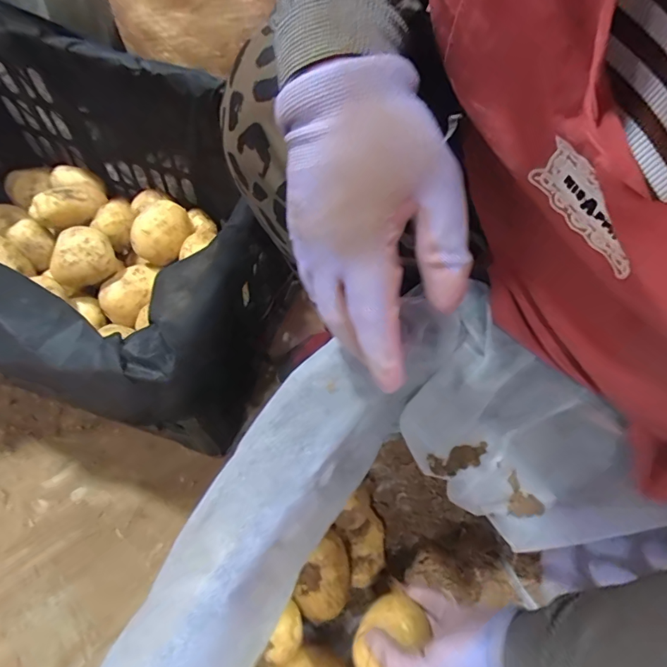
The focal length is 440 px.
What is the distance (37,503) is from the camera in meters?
0.522

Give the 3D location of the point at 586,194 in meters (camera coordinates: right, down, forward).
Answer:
(0.106, -0.058, 0.185)

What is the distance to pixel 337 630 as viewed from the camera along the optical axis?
475 millimetres

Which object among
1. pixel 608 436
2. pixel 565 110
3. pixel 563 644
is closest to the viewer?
pixel 565 110

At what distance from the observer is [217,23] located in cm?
50.8

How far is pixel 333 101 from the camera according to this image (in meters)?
0.204

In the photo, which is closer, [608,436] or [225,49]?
[608,436]

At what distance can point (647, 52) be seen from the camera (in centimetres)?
15.2

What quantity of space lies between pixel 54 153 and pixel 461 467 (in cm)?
70.7

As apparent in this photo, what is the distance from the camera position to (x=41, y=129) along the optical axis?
24.25 inches

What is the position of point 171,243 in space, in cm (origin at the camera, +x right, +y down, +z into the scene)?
(-21.4, -11.9, 58.3)

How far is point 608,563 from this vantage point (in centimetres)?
45.5

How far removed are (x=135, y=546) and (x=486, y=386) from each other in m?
0.432

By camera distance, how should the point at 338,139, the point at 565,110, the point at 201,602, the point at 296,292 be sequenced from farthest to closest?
the point at 296,292, the point at 201,602, the point at 338,139, the point at 565,110

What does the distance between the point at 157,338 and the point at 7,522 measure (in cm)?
37.4

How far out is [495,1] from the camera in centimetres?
17.6

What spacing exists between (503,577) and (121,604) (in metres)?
0.427

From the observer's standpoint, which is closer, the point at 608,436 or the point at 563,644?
the point at 563,644

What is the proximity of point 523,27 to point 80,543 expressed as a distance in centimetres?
63.0

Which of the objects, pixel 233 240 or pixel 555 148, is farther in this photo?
pixel 233 240

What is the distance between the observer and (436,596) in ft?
1.364

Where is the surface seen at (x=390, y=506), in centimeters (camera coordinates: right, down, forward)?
(7.0, 21.1, 53.7)

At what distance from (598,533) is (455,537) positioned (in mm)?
162
